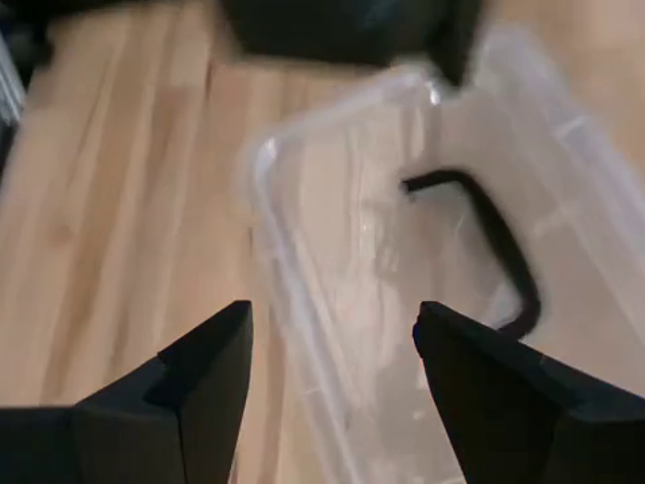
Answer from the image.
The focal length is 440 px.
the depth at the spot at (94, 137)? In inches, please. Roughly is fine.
14 in

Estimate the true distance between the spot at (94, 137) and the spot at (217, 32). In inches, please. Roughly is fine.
5 in

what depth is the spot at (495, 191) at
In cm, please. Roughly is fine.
25 cm

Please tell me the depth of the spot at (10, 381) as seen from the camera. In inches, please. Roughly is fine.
12 in

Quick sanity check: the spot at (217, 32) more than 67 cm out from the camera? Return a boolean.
False

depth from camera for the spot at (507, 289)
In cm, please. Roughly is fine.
23 cm

